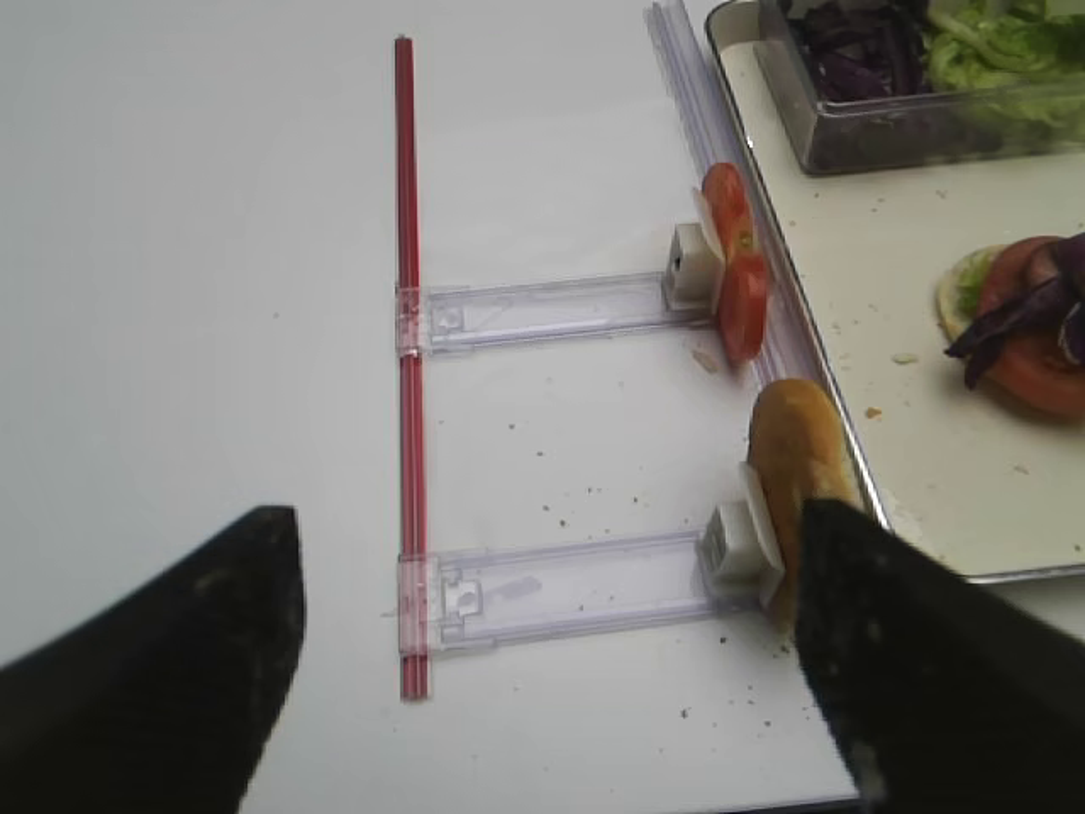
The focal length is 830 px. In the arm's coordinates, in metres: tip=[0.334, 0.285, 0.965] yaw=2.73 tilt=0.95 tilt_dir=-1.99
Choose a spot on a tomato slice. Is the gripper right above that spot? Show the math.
Tomato slice: pixel (743, 295)
Spot straight below the gripper: (538, 770)
Error right in the image ~ 0.086 m
Error up in the image ~ 0.174 m
Image right, in the arm's axes = (cos(yaw), sin(yaw)) = (cos(2.73), sin(2.73)) = (-0.916, 0.400)
Image up, in the arm's axes = (-sin(yaw), cos(yaw)) = (-0.400, -0.916)
Move = error right * image right + error up * image up = 0.086 * (-0.916, 0.400) + 0.174 * (-0.400, -0.916) = (-0.148, -0.125) m
Target = tip + move = (0.334, 0.285) + (-0.148, -0.125) = (0.186, 0.160) m
Length of the move = sqrt((-0.148)**2 + (-0.125)**2) = 0.194 m
Lined up (within 0.02 m)? 0.194 >= 0.02, so no
